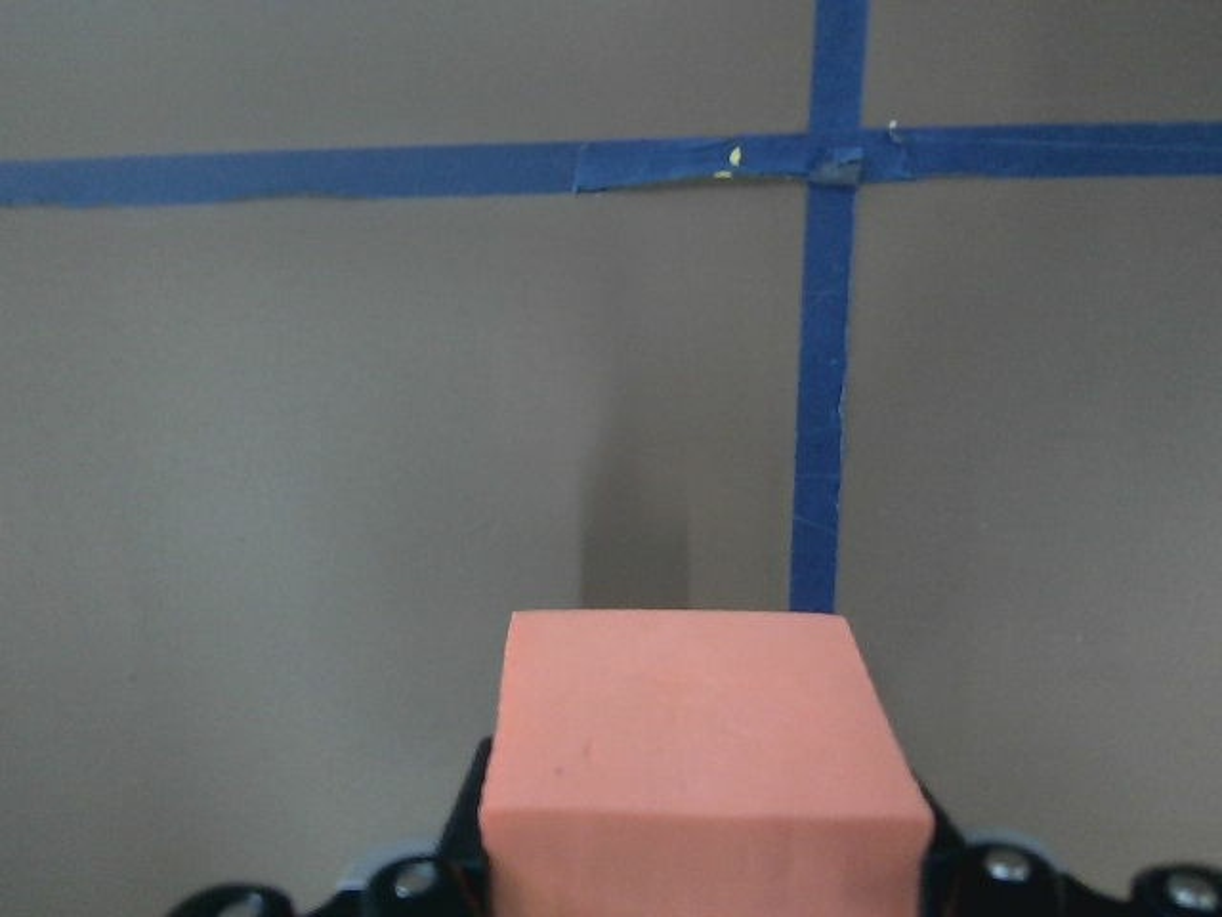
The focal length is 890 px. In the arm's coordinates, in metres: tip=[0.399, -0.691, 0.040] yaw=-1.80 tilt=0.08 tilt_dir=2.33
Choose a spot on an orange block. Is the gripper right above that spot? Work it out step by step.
Orange block: pixel (694, 763)
Where the gripper would land: (676, 693)
Offset right in the image ≈ 0.002 m
Offset up in the image ≈ 0.022 m (measured parallel to the ground, though from here the point appears below the landing spot)
Image right, in the arm's axes = (cos(yaw), sin(yaw)) = (cos(-1.80), sin(-1.80)) = (-0.227, -0.974)
Image up, in the arm's axes = (-sin(yaw), cos(yaw)) = (0.974, -0.227)
Move = offset right · image right + offset up · image up = 0.002 · (-0.227, -0.974) + 0.022 · (0.974, -0.227) = (0.021, -0.007) m
New position = tip + move = (0.399, -0.691) + (0.021, -0.007) = (0.420, -0.698) m
Length of the move = √(0.021² + (-0.007)²) = 0.022 m
Lined up (within 0.02 m)? 0.022 ≥ 0.02, so no
